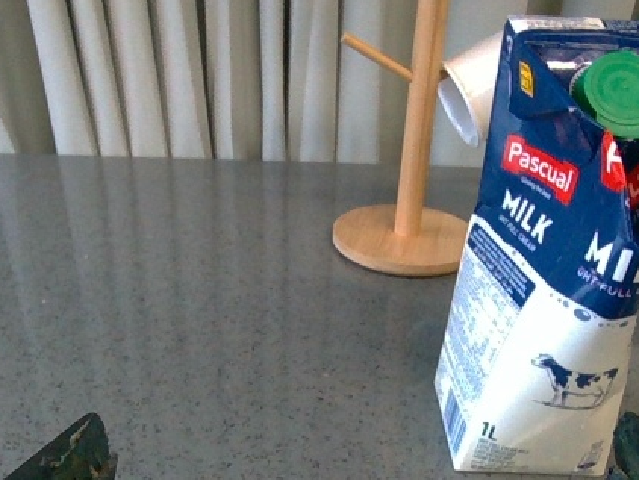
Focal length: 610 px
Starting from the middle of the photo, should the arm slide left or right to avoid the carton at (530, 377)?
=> Left
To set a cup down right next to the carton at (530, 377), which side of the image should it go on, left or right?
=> Right
